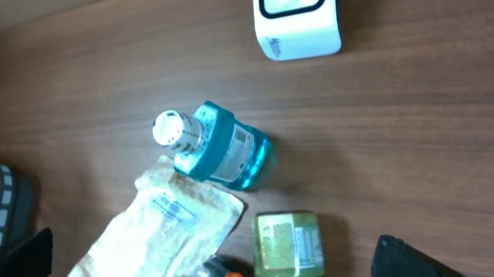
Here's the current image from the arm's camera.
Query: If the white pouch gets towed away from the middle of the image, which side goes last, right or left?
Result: Right.
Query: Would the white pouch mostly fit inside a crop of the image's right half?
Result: No.
